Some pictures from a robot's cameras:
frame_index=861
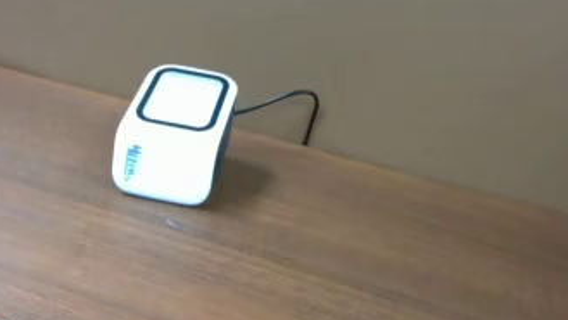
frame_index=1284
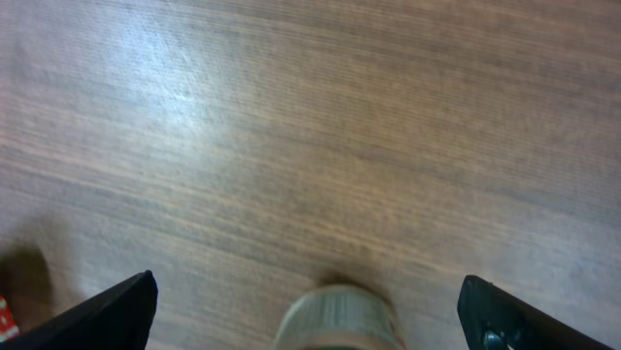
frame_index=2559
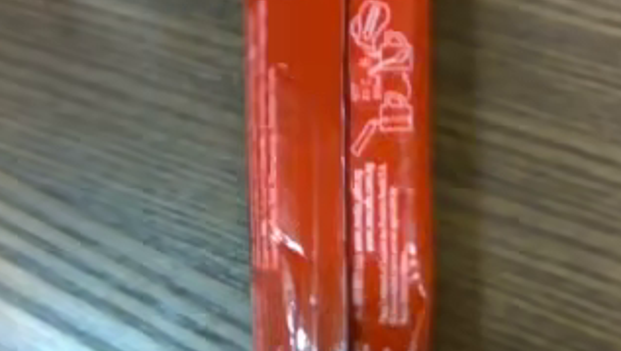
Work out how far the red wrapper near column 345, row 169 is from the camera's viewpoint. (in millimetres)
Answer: 91 mm
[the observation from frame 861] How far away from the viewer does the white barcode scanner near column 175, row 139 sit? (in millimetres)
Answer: 481 mm
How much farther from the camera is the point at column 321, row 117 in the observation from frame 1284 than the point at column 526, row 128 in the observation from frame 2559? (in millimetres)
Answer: 74 mm
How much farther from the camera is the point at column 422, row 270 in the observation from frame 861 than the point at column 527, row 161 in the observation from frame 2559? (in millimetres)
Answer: 374 mm
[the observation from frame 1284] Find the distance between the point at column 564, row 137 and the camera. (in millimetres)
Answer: 154 mm
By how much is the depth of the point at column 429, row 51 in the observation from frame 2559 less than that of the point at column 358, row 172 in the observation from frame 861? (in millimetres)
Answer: 523 mm
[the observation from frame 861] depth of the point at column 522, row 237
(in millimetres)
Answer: 543 mm
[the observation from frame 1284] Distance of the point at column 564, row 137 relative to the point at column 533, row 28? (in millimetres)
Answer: 56 mm
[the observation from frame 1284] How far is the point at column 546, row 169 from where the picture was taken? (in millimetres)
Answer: 156 mm
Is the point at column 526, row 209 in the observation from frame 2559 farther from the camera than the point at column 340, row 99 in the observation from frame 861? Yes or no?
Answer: no
